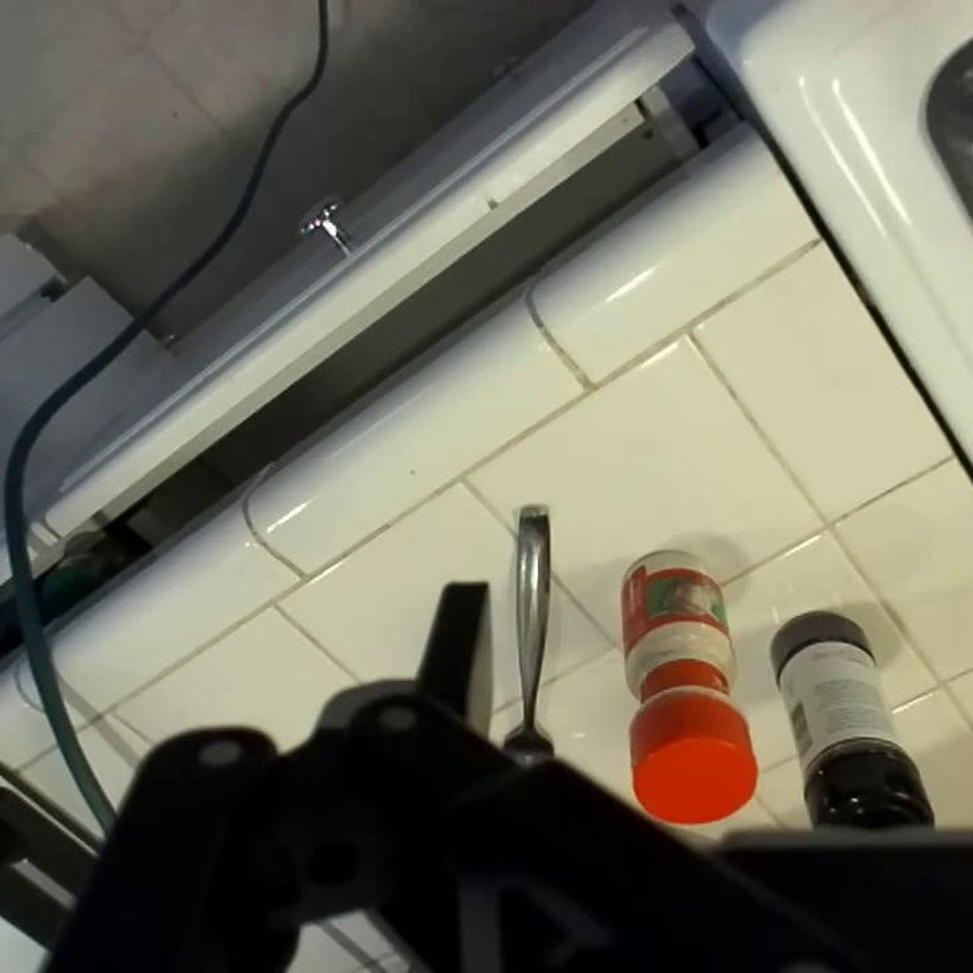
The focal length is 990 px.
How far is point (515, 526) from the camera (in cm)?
42.1
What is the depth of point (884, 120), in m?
0.338
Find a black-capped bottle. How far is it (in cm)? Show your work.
Pixel: (861, 775)
Endpoints: (797, 744), (888, 711)
Apparent size = sqrt((888 - 797)**2 + (744 - 711)**2) = 97 px
Physical size ~ 3.8 cm
Distance = focal length * physical size / apparent size = 990 * 3.8 / 97 = 38.8 cm
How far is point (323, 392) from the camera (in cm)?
47.7
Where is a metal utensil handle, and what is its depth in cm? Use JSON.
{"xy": [531, 525], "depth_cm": 41.5}
